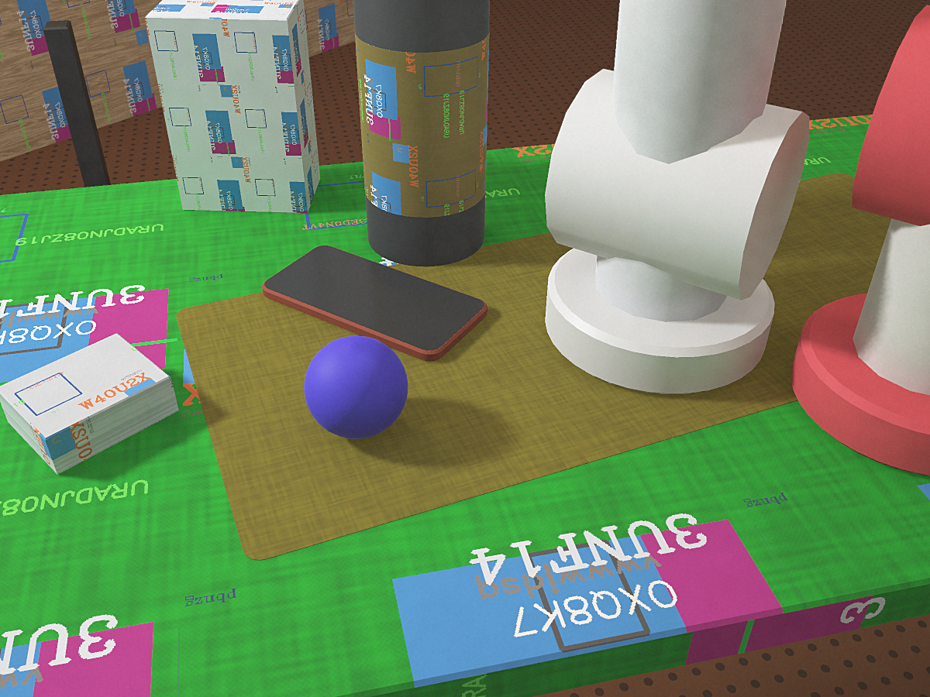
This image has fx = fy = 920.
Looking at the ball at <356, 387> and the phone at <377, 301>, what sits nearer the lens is the ball.
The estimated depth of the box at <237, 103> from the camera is 67.1 cm.
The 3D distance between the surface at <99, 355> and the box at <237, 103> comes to 23.4 cm.
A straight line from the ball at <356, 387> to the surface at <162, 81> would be 32.5 cm long.
